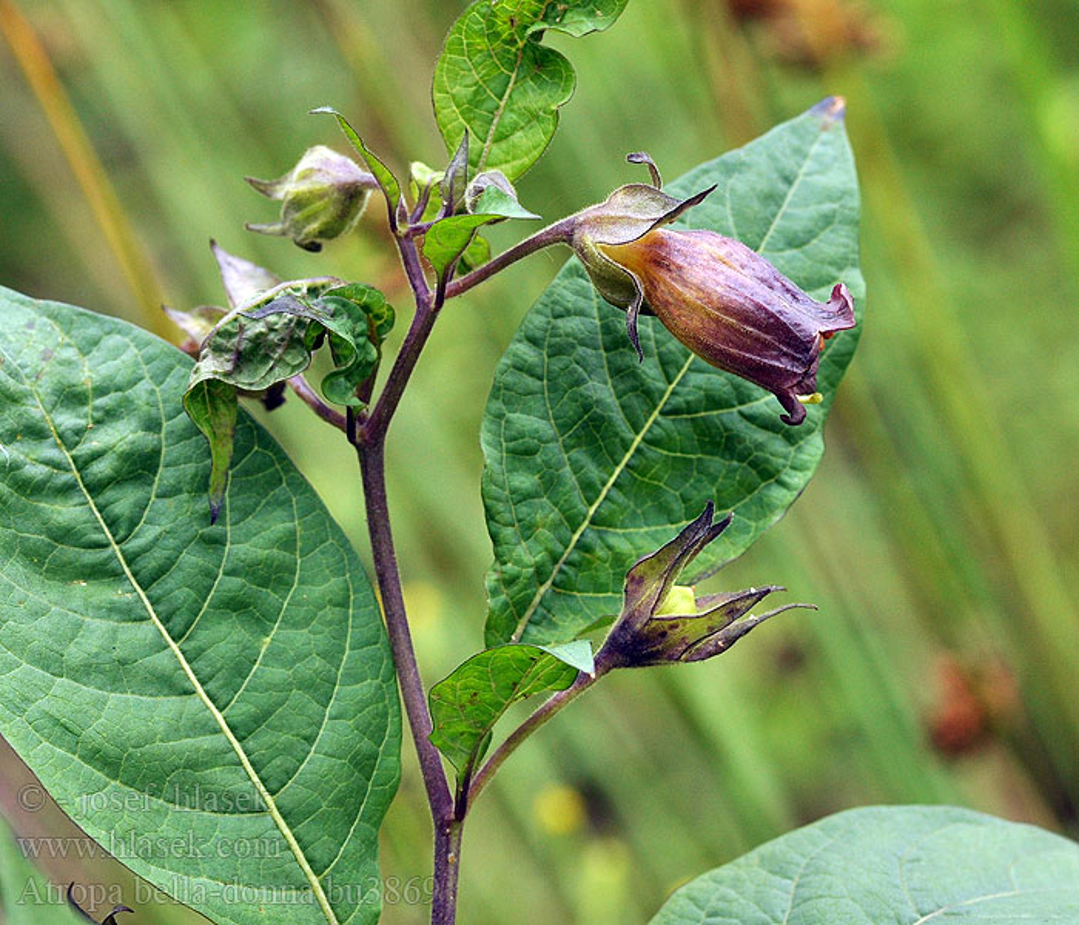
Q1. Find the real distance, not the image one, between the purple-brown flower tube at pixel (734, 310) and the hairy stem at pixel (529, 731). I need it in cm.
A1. Estimated: 4.9 cm.

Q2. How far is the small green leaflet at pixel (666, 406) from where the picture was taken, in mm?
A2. Its depth is about 197 mm.

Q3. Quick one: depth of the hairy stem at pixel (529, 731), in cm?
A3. Looks like 18.0 cm.

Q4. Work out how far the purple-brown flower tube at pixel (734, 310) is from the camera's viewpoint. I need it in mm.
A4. Maybe 179 mm.

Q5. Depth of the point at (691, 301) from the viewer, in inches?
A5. About 7.1 in.

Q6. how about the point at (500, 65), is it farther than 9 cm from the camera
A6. yes

